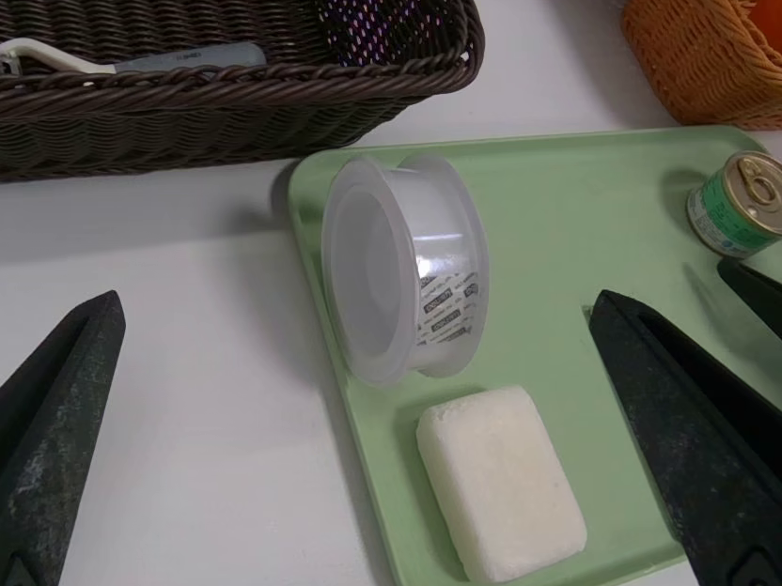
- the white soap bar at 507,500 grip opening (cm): 6.3
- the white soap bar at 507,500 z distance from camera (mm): 282
